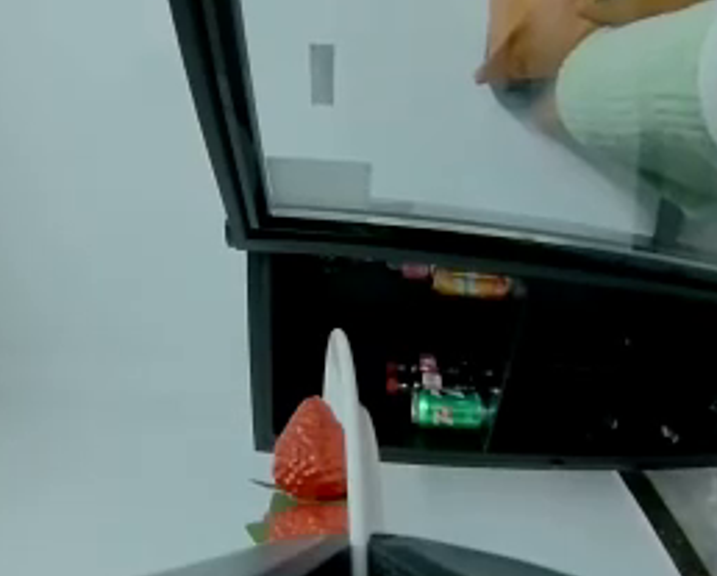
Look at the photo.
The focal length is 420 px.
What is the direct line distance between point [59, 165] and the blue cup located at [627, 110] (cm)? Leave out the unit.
not in the image

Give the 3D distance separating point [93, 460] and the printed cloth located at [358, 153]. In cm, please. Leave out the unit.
no printed cloth in this image

Locate the strawberry with one point.
[312, 446]

Compared with point [446, 249], is point [109, 315] farther from the camera? Yes or no?
yes

